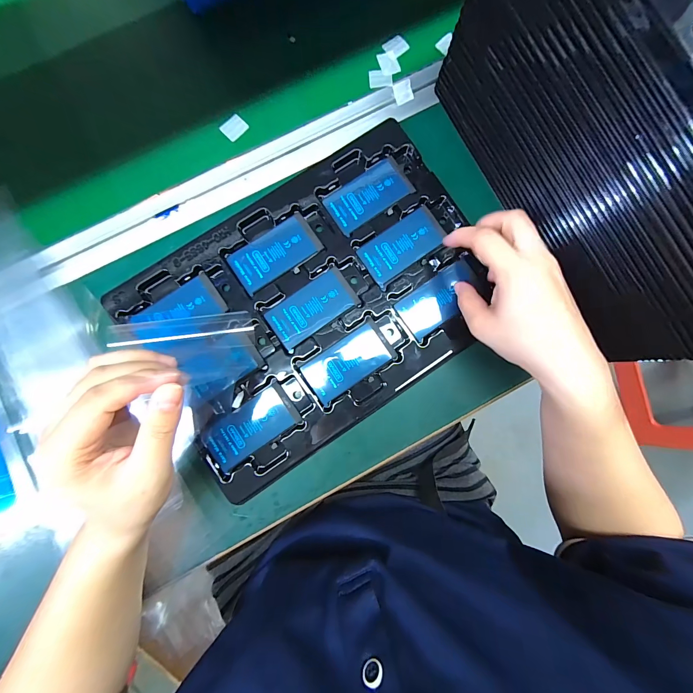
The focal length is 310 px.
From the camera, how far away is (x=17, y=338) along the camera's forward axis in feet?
0.956

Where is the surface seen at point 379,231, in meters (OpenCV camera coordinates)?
(0.032, -0.114, 0.304)

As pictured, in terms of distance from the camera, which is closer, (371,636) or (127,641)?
(371,636)

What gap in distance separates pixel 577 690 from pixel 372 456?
188 mm

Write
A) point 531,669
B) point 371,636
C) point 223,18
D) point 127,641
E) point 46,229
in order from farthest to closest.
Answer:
point 223,18
point 46,229
point 127,641
point 371,636
point 531,669

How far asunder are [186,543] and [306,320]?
23.6 centimetres

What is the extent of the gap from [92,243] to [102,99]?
152 millimetres

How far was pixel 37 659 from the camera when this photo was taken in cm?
21.8

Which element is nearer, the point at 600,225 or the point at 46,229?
the point at 600,225

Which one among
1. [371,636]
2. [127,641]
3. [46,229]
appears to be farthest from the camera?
[46,229]

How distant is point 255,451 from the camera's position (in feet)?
0.940

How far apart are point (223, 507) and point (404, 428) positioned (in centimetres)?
18.7

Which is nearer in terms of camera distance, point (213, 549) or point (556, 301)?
point (556, 301)

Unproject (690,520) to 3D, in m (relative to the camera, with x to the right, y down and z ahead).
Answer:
(1.228, 0.623, 1.103)

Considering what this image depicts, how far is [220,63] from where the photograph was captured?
0.352 meters

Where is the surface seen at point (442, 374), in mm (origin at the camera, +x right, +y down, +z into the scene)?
(100, 29, 320)

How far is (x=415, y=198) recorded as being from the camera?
305 mm

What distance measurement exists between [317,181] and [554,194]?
223 millimetres

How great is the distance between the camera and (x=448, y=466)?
1.319ft

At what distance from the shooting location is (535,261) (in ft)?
0.752

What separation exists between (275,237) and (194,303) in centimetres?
9.9

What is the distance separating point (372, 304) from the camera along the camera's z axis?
0.295m

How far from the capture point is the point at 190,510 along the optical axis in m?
0.287
